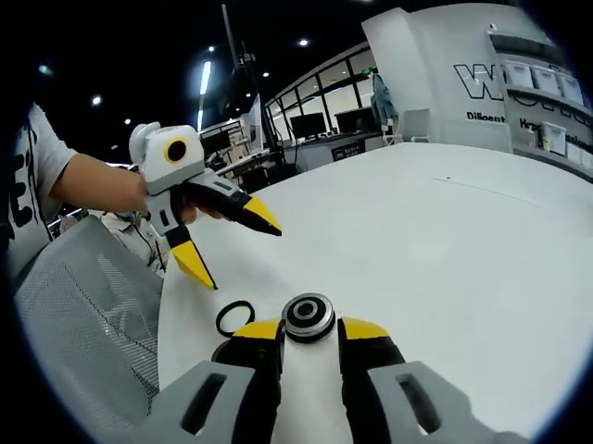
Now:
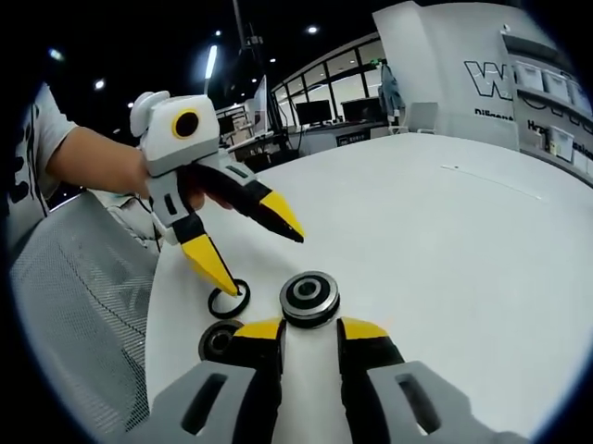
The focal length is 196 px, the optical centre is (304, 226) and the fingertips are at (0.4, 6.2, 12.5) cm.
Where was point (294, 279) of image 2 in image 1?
[293, 301]
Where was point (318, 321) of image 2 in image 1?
[316, 337]
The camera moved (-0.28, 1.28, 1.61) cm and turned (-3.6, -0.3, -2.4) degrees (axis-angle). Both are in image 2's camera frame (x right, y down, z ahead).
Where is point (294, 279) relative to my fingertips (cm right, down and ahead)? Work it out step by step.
In image 1: (293, 301)
Lens distortion: small
With the camera's turn undone = (293, 301) rotated by (3.6, 0.3, 2.4) degrees = (291, 287)
Shift in y = 287 - 279 = 8 px, too small to triangulate
Depth ~ 14.5 cm
Right of the camera = (x - centre x) * depth / focal length = (294 - 304) * 14.5 / 196 = -0.7 cm
Down from the camera = (y - centre y) * depth / focal length = (279 - 226) * 14.5 / 196 = 3.9 cm
From the fingertips = (right, down, depth) - fingertips = (-0.7, 3.9, 14.5) - (0.4, 6.2, 12.5) = (-1.1, -2.3, 2.0) cm
Between the fingers? no
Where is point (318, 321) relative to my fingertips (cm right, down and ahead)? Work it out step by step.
In image 1: (316, 337)
Lens distortion: too large to triangulate
Depth ~ 12.0 cm
Right of the camera ~ 0.9 cm
Down from the camera ~ 6.3 cm
From the fingertips = (right, down, depth) - fingertips = (0.9, 6.3, 12.0) - (0.4, 6.2, 12.5) = (0.5, 0.1, -0.5) cm
Between the fingers? yes
